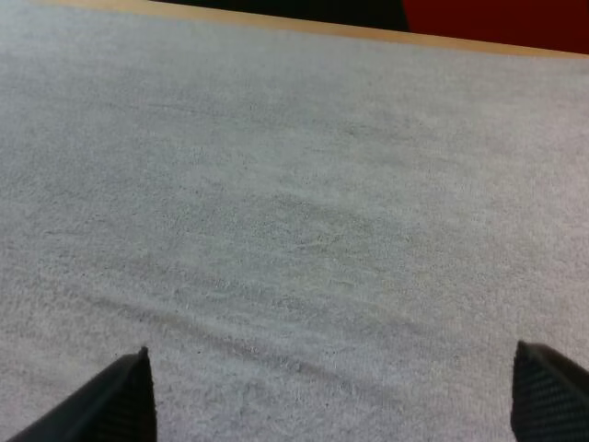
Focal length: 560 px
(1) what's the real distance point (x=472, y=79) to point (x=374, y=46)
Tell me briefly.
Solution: The estimated distance from point (x=374, y=46) to point (x=472, y=79) is 13.0 centimetres.
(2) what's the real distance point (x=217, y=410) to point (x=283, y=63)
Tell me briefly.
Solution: The estimated distance from point (x=283, y=63) to point (x=217, y=410) is 43.3 centimetres.
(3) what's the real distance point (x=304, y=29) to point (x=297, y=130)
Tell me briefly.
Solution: The estimated distance from point (x=297, y=130) to point (x=304, y=29) is 22.2 centimetres.
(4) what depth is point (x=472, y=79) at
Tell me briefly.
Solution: Measured from the camera, point (x=472, y=79) is 61.5 centimetres away.
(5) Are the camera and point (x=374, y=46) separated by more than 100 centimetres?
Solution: no
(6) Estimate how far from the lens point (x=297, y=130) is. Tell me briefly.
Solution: From the lens, point (x=297, y=130) is about 56.1 centimetres away.
